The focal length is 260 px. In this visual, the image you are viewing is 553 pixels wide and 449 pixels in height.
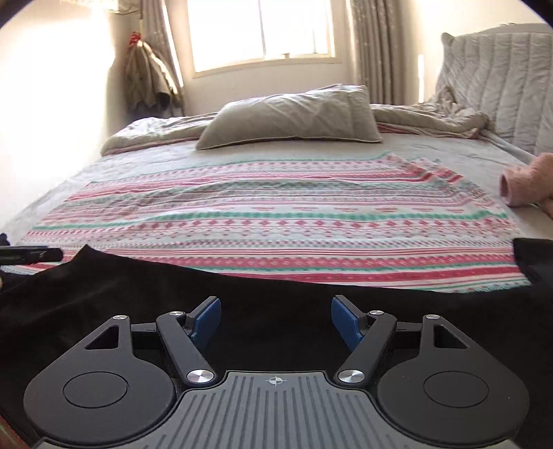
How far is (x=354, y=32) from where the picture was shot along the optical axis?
1660mm

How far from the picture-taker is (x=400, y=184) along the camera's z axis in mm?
474

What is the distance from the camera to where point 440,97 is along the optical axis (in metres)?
1.08

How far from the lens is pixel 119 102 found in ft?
6.06

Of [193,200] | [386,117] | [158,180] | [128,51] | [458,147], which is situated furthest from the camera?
[128,51]

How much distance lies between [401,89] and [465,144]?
167.7 cm

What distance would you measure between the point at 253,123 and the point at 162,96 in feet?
5.58

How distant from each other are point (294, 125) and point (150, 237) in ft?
2.01

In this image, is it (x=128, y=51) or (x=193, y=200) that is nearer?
(x=193, y=200)

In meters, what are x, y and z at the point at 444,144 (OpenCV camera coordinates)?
(0.616, -0.349, 0.758)

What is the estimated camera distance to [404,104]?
2.04 m

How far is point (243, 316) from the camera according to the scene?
0.777 ft

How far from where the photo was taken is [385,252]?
0.30m

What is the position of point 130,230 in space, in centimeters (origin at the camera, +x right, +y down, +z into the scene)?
(-26.5, -1.7, 41.1)

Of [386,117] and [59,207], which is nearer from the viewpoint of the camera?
[59,207]

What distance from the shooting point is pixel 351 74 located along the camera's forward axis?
6.528ft

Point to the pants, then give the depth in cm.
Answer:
(138, 294), 26.5 cm

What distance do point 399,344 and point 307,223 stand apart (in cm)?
30.7
